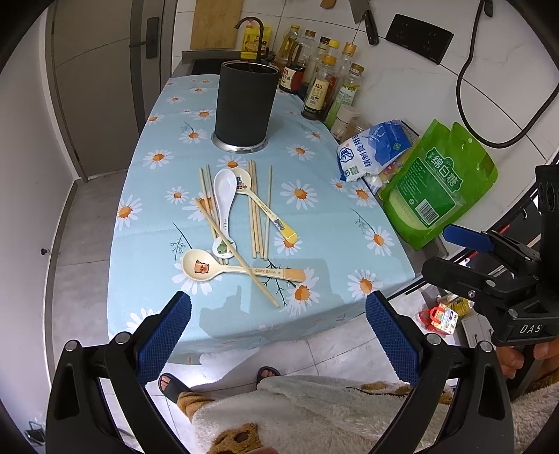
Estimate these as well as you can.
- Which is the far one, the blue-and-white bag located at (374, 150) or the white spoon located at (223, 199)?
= blue-and-white bag
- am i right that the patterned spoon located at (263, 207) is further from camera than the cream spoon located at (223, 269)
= Yes
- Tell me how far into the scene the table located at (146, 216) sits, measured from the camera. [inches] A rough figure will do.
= 11
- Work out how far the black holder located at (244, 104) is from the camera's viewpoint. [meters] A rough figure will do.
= 0.32
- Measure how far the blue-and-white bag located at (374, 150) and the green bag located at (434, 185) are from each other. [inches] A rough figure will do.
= 6
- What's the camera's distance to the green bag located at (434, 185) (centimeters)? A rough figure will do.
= 30
